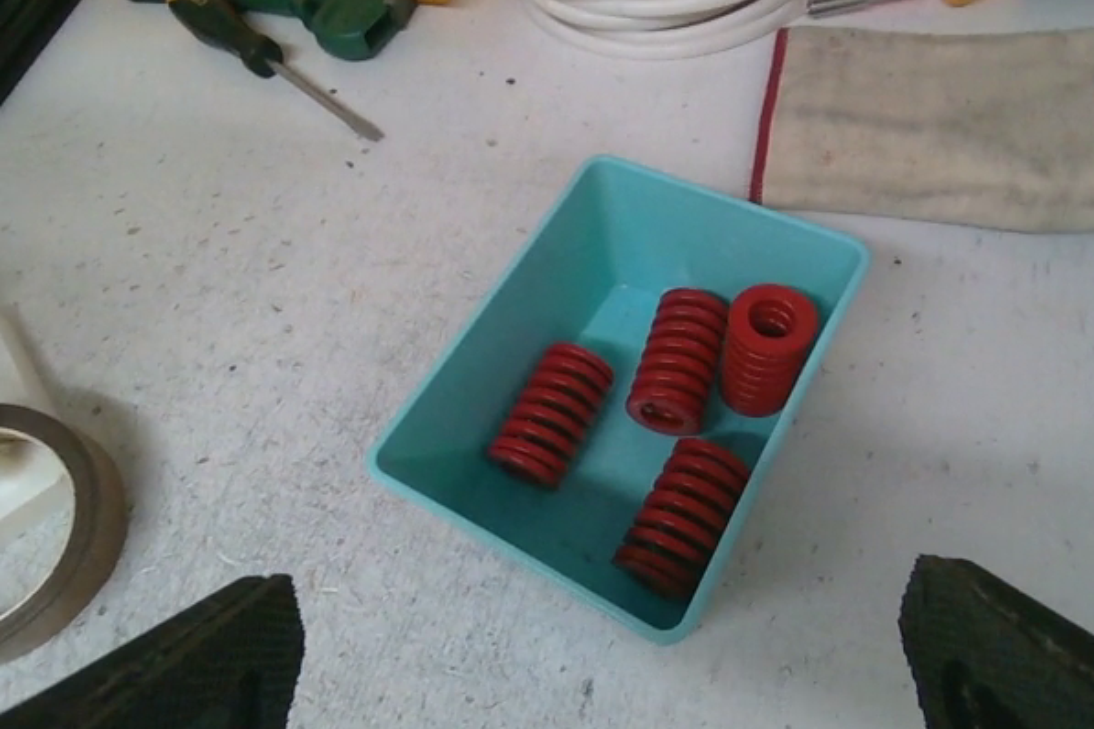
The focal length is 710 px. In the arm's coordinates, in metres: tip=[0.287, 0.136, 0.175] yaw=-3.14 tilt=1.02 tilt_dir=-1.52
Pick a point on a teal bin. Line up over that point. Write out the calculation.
Teal bin: pixel (633, 231)
Spot straight below the gripper: (633, 715)
Error right in the picture ≈ 0.006 m
Error up in the picture ≈ 0.172 m
Picture right, in the arm's axes = (cos(yaw), sin(yaw)) = (cos(-3.14), sin(-3.14)) = (-1.000, -0.002)
Picture up, in the arm's axes = (-sin(yaw), cos(yaw)) = (0.002, -1.000)
Move = error right × picture right + error up × picture up = 0.006 × (-1.000, -0.002) + 0.172 × (0.002, -1.000) = (-0.006, -0.172) m
Goal = tip + move = (0.287, 0.136) + (-0.006, -0.172) = (0.281, -0.036) m
Distance to move = √((-0.006)² + (-0.172)²) = 0.172 m
Lined up already (within 0.02 m)? 0.172 ≥ 0.02, so no
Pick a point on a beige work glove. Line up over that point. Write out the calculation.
Beige work glove: pixel (1032, 130)
Spot straight below the gripper: (633, 715)
Error right in the picture ≈ 0.184 m
Error up in the picture ≈ 0.230 m
Picture right, in the arm's axes = (cos(yaw), sin(yaw)) = (cos(-3.14), sin(-3.14)) = (-1.000, -0.002)
Picture up, in the arm's axes = (-sin(yaw), cos(yaw)) = (0.002, -1.000)
Move = error right × picture right + error up × picture up = 0.184 × (-1.000, -0.002) + 0.230 × (0.002, -1.000) = (-0.184, -0.230) m
Goal = tip + move = (0.287, 0.136) + (-0.184, -0.230) = (0.103, -0.094) m
Distance to move = √((-0.184)² + (-0.230)²) = 0.295 m
Lined up already (within 0.02 m)? 0.295 ≥ 0.02, so no
